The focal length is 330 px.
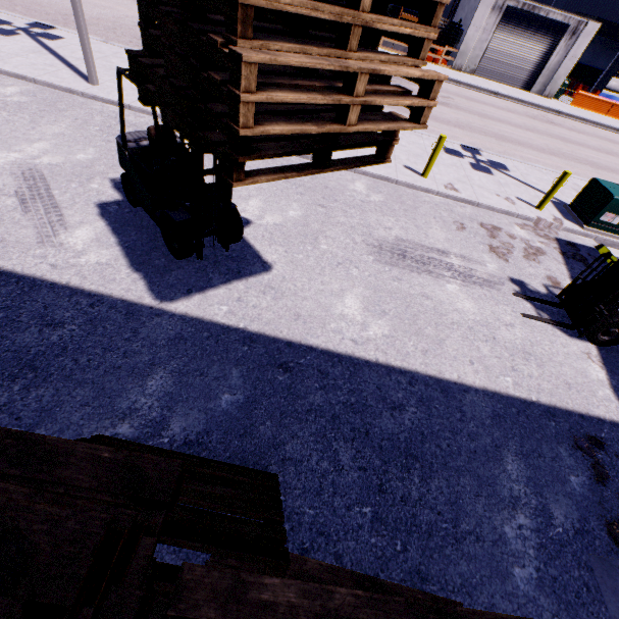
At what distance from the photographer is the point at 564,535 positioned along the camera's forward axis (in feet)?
12.5

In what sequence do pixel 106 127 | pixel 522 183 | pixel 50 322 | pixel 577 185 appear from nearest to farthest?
pixel 50 322, pixel 106 127, pixel 522 183, pixel 577 185

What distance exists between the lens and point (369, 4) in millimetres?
2273

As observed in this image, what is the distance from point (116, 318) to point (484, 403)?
544cm

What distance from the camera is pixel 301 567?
7.85ft

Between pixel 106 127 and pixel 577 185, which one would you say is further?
pixel 577 185

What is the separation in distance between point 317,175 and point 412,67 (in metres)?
6.36

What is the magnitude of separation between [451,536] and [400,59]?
468 cm

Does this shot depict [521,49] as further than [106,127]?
Yes

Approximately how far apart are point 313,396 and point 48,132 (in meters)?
8.51

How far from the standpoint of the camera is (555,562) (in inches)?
141

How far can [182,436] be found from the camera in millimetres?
3619

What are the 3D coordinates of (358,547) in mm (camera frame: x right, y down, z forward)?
(496, 2411, 3272)

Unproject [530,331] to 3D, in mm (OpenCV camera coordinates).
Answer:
(4218, 433, 6264)

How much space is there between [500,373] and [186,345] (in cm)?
492

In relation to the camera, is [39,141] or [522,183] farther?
[522,183]

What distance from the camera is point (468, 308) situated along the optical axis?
6341mm

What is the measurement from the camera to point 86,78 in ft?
31.7

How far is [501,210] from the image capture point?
383 inches

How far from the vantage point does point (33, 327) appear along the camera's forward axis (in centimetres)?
412

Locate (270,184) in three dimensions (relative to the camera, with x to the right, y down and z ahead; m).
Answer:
(-0.95, -3.05, 8.01)

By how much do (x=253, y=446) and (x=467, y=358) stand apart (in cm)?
375

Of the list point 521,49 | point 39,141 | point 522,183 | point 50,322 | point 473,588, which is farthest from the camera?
point 521,49
